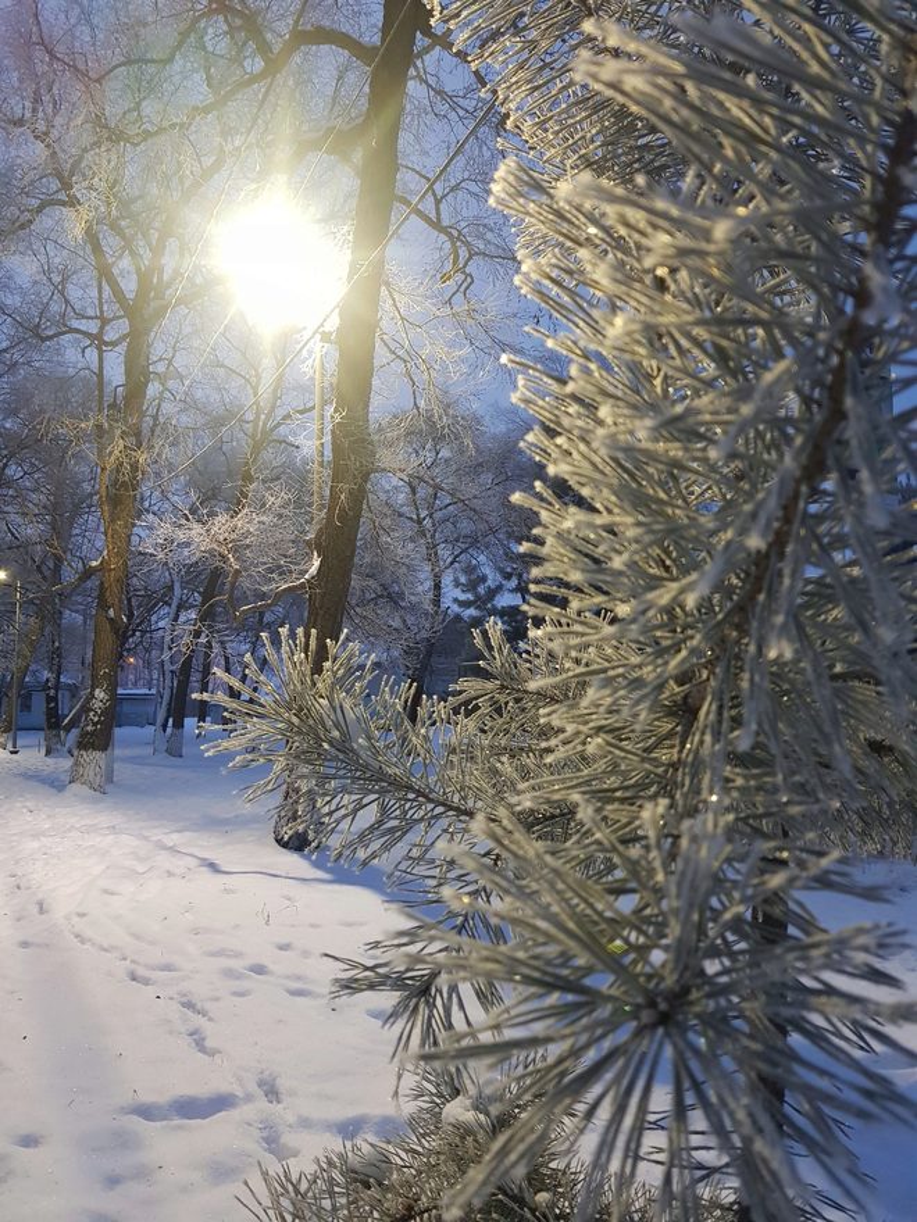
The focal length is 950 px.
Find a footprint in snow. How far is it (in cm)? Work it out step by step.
Pixel: (185, 1107)
Edges: (125, 1114), (241, 1101)
Size in pixels = √((241 - 125)² + (1114 - 1101)²) = 117 px
Physical size ≈ 37.0 cm
Distance = focal length × physical size / size in pixels = 950 × 37.0 / 117 = 300.4 cm
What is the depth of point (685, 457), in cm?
104.8
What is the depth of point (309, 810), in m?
1.591
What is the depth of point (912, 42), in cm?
95.7
